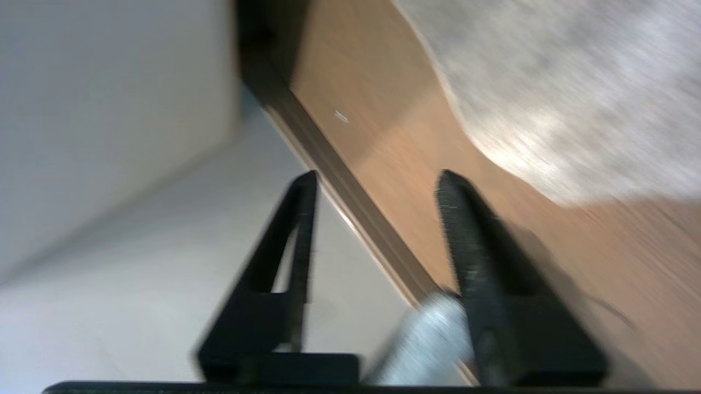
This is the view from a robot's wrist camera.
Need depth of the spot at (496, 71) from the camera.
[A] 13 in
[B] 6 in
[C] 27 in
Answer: A
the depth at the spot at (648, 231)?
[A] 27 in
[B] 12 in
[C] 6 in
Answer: B
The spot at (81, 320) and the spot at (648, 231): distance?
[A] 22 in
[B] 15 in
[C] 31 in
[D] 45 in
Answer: C
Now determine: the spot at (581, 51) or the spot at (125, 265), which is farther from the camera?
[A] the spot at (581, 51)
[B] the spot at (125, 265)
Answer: B
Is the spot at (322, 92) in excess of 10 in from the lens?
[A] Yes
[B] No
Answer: A
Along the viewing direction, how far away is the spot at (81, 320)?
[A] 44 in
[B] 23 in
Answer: B
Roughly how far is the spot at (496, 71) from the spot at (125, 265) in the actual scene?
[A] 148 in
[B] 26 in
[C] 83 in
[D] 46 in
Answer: B
